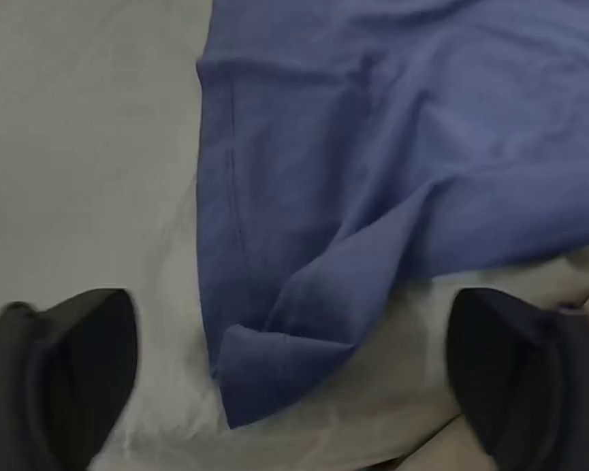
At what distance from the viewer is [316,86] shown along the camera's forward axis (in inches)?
7.54

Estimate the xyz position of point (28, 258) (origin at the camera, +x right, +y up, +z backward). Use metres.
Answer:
(-0.114, -0.017, -0.145)

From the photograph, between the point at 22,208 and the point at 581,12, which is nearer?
the point at 22,208

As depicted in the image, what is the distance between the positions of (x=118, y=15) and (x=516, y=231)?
327 millimetres

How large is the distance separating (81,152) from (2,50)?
204mm

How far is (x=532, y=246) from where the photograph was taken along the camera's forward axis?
0.140 meters

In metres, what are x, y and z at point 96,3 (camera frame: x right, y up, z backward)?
(-0.193, 0.209, -0.288)

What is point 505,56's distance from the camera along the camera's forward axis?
204mm

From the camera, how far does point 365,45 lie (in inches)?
8.38

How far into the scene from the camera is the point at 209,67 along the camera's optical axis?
0.691ft

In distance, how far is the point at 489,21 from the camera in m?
0.226

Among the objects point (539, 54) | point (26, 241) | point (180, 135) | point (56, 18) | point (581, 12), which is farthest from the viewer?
point (56, 18)

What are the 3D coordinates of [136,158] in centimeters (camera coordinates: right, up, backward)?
(-7.7, 3.5, -17.6)

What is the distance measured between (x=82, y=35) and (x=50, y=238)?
202mm

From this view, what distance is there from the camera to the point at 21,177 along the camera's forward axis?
0.172 m

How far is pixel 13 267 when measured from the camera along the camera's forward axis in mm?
143

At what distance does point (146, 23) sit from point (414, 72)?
0.682 feet

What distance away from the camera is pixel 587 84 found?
0.617 ft

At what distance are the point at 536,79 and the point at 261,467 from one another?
0.782ft

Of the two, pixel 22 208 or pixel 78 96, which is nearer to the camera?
pixel 22 208

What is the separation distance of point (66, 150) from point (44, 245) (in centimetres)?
6.1

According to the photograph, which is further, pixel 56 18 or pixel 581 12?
pixel 56 18

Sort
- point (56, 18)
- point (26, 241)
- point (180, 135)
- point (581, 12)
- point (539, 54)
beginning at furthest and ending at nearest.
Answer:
point (56, 18) > point (581, 12) > point (539, 54) > point (180, 135) > point (26, 241)
